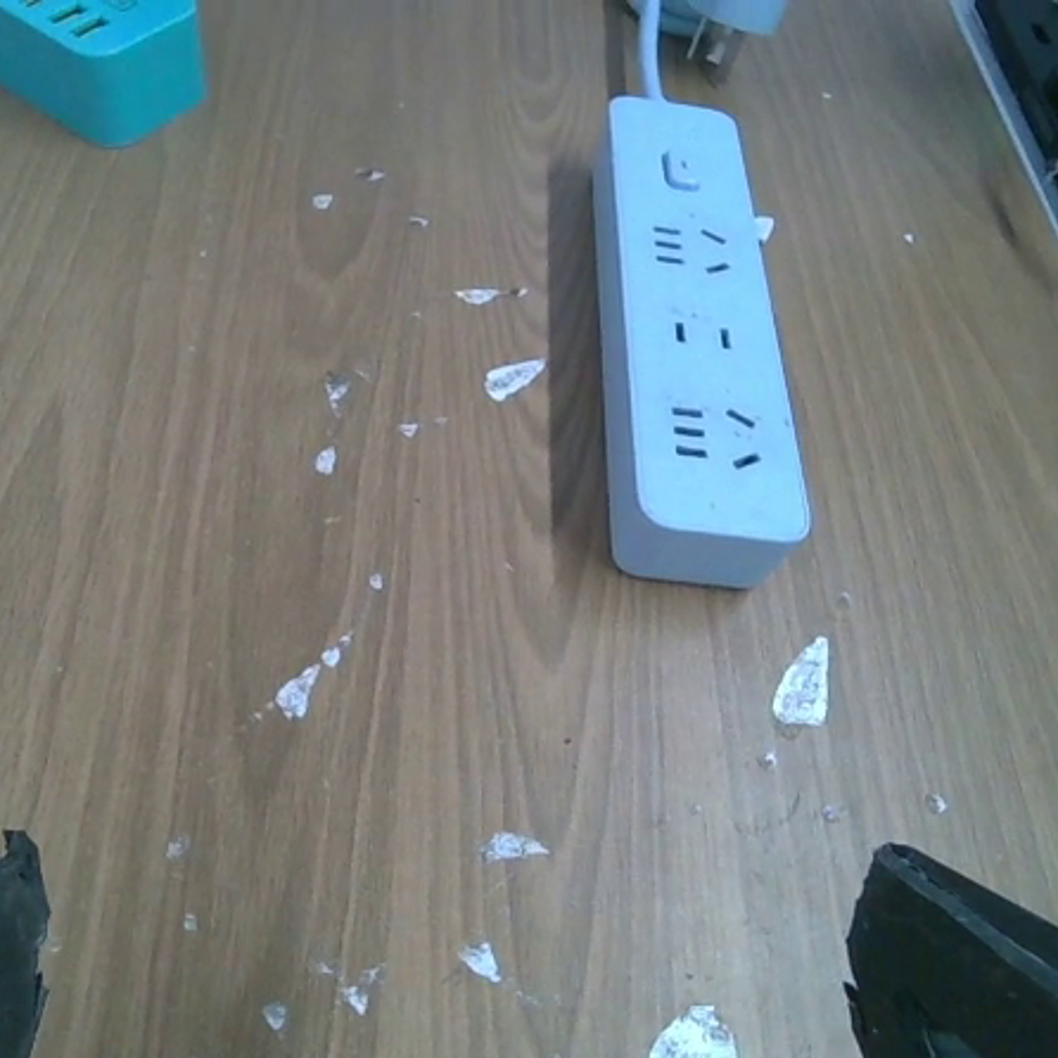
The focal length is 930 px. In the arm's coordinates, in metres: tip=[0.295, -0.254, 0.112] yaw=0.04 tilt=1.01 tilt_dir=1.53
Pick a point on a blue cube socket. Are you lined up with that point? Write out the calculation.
Blue cube socket: pixel (112, 69)
Spot straight below the gripper: (382, 1027)
Gap right in the picture: about -0.090 m
Gap up in the picture: about 0.260 m
Picture right, in the arm's axes = (cos(yaw), sin(yaw)) = (cos(0.04), sin(0.04)) = (0.999, 0.040)
Picture up, in the arm's axes = (-sin(yaw), cos(yaw)) = (-0.040, 0.999)
Move = gap right * picture right + gap up * picture up = -0.090 * (0.999, 0.040) + 0.260 * (-0.040, 0.999) = (-0.100, 0.256) m
Target = tip + move = (0.295, -0.254) + (-0.100, 0.256) = (0.195, 0.002) m
Distance to move = sqrt((-0.100)^2 + 0.256^2) = 0.275 m
Lined up (within 0.02 m)? 0.275 >= 0.02, so no
